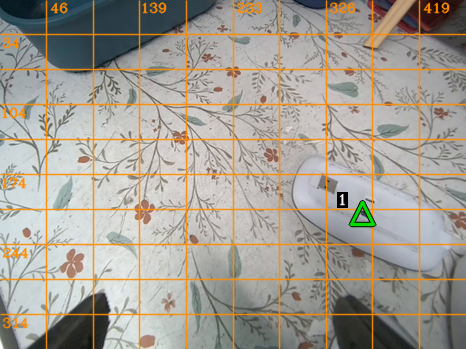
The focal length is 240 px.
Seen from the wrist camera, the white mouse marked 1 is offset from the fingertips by 4 inches to the right.
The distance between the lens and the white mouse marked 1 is 7 inches.
